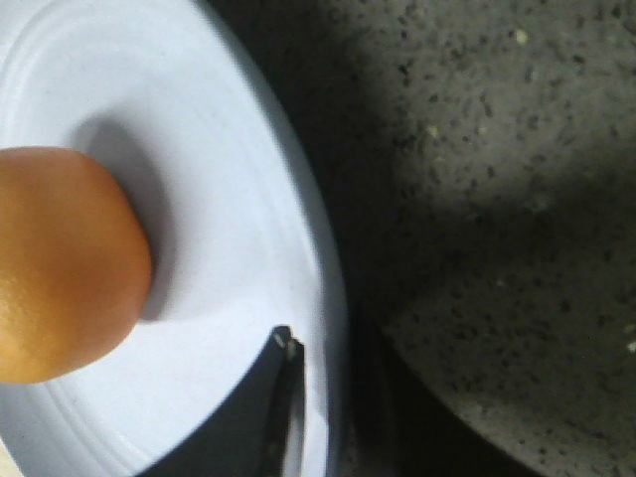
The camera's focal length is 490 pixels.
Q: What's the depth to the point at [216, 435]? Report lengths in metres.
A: 0.071 meters
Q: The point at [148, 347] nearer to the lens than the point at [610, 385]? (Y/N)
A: N
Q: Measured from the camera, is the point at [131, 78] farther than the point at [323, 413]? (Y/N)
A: Y
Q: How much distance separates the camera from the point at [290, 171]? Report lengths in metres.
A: 0.125 meters
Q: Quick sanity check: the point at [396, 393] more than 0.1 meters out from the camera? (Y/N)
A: N
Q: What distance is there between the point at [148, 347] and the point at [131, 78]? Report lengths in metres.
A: 0.097 meters
